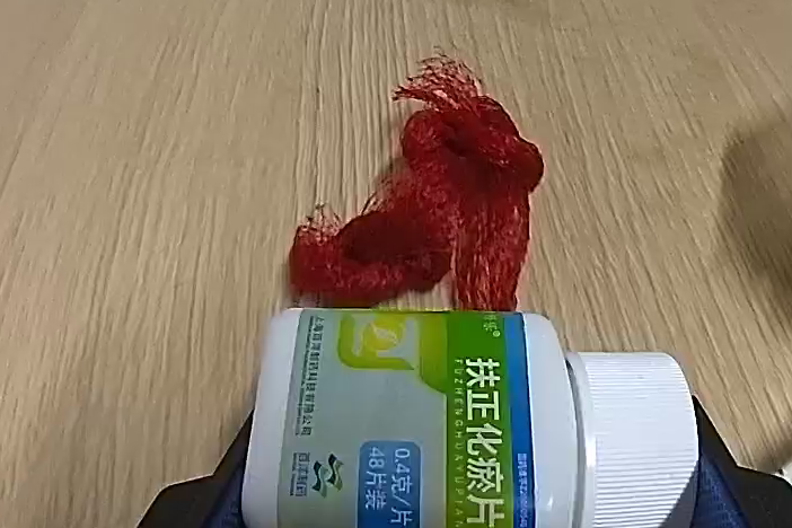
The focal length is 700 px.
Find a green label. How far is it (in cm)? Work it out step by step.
Position in the image: (405, 427)
Edges: (284, 446), (531, 452)
Apparent span = sqrt((531 - 284)^2 + (452 - 446)^2) = 247 px
Physical span ≈ 3.3 cm
Distance from the camera = focal length * physical span / apparent span = 700 * 3.3 / 247 = 9.4 cm
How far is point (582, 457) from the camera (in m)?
0.091
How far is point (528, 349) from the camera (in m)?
0.099
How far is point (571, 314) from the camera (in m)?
0.165
